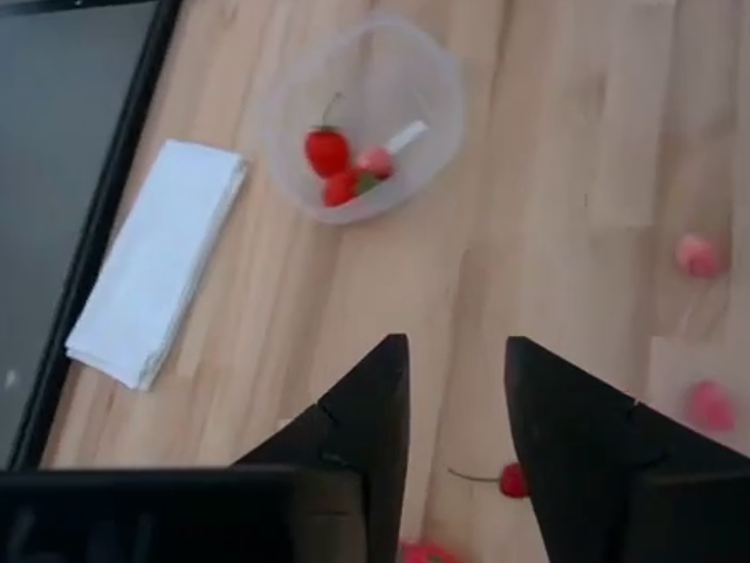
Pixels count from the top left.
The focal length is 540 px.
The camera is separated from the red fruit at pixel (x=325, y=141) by 0.452 metres.
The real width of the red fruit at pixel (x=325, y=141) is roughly 0.037 metres.
